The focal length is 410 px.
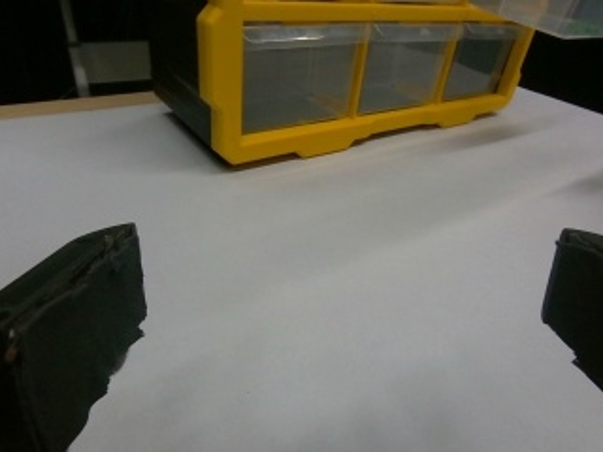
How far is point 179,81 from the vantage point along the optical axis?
1.086ft

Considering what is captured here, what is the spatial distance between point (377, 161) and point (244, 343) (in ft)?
0.754

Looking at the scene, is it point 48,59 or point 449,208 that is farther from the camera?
point 48,59

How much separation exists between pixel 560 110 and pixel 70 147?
588 mm

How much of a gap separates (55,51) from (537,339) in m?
1.672

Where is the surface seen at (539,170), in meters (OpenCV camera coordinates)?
(0.227, -0.053, 0.386)

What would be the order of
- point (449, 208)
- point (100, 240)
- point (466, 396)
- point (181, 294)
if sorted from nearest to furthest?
1. point (100, 240)
2. point (466, 396)
3. point (181, 294)
4. point (449, 208)

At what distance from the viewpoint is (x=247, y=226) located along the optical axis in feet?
0.863

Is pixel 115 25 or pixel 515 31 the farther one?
pixel 115 25

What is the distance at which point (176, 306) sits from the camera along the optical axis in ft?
0.664

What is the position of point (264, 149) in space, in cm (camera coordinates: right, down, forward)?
(-2.9, -6.0, 32.4)

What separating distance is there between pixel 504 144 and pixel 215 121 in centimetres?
30.9

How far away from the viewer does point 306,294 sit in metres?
0.219

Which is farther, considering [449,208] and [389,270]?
[449,208]

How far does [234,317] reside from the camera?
0.200 meters

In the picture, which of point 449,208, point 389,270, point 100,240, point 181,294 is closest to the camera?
point 100,240

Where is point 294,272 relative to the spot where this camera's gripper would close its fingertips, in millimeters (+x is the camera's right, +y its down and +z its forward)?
(-14, 19, 119)

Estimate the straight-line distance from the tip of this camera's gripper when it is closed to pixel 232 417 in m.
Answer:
0.090

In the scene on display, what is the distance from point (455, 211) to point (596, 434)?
16.9 centimetres

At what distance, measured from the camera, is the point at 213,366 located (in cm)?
17.7

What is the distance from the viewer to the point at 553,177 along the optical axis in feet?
1.232

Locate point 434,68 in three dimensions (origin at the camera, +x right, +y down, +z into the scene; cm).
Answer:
(13.4, -15.9, 41.2)

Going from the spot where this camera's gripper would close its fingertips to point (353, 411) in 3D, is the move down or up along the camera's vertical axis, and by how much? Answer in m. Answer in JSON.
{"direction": "down", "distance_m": 0.068}

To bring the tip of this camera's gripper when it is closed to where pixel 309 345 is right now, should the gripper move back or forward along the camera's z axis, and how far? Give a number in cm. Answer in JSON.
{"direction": "forward", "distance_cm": 7.9}

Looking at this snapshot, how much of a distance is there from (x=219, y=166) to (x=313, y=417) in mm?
216

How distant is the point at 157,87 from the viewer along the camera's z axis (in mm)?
385

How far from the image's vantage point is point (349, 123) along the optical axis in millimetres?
369
